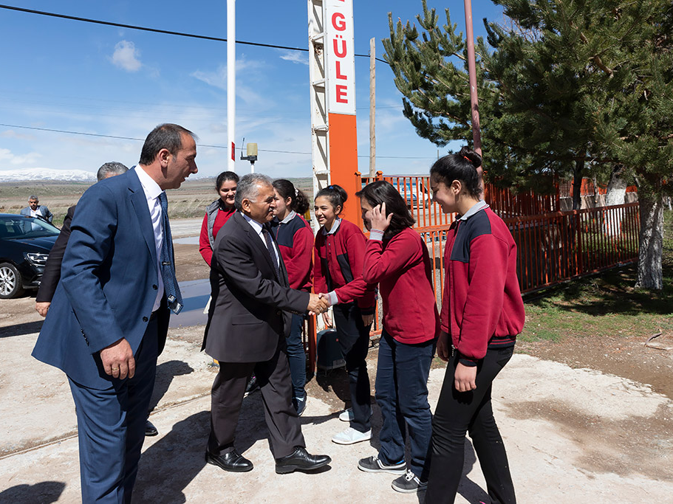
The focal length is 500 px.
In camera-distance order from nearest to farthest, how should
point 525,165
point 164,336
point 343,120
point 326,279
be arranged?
point 164,336 → point 326,279 → point 343,120 → point 525,165

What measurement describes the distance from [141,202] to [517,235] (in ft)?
24.7

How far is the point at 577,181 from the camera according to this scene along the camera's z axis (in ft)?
38.2

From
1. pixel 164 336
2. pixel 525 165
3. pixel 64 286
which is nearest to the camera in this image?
pixel 64 286

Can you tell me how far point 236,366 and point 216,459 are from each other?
28.1 inches

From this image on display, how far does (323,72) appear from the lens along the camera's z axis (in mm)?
5436

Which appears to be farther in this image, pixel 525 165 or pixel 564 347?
pixel 525 165

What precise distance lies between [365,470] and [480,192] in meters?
1.96

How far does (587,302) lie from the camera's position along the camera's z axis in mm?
8240

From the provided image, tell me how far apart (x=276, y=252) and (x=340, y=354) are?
6.08ft

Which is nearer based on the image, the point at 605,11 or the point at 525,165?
the point at 605,11

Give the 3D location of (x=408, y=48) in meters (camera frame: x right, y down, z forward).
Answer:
(1.50, -4.23, 10.43)

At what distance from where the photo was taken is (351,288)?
3.37 metres

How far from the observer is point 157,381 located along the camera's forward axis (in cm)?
498

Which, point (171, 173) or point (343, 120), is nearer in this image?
point (171, 173)

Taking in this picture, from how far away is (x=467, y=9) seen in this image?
7.61 metres

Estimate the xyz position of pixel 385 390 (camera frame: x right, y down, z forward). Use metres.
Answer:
(0.31, 0.88, 3.17)

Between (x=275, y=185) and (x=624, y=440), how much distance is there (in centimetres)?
330

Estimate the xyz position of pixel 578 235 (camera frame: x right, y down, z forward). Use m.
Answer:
(4.69, -0.33, 9.81)

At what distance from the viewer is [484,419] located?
2.54m

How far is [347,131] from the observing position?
5.42 m

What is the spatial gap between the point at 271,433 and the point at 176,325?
464 cm

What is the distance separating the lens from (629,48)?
22.6 feet
